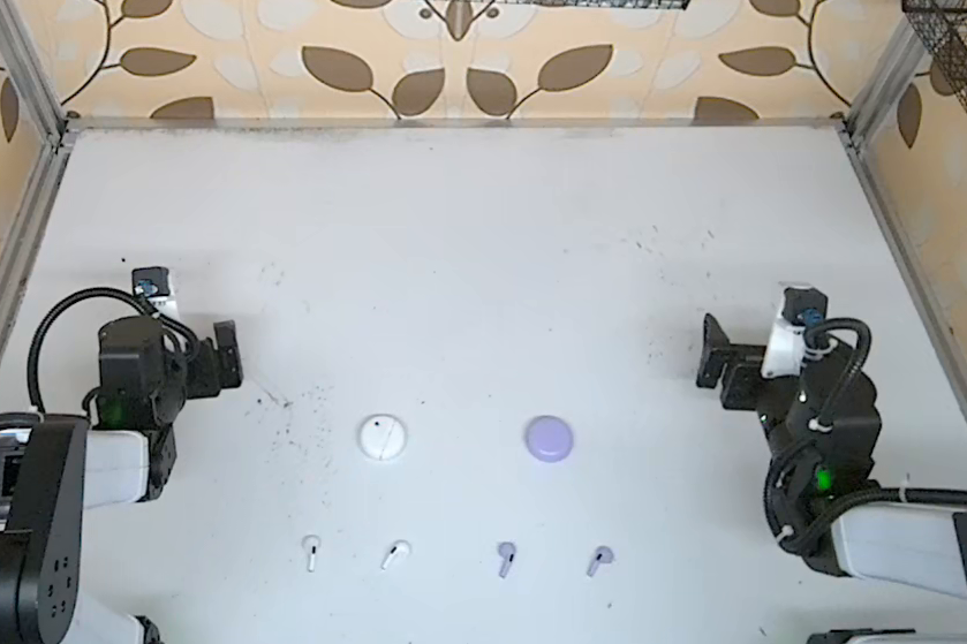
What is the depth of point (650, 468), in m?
0.924
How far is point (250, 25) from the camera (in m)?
1.140
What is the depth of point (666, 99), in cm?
123.3
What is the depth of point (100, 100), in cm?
123.4
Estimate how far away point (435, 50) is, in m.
1.162
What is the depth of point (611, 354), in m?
0.984
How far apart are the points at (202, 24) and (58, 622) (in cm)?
82.5
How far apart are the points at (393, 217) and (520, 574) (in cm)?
54.1
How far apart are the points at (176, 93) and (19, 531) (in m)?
0.848
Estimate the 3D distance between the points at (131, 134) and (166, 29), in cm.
17.6
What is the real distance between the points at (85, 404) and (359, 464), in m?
0.304
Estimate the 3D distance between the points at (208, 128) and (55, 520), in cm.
82.0
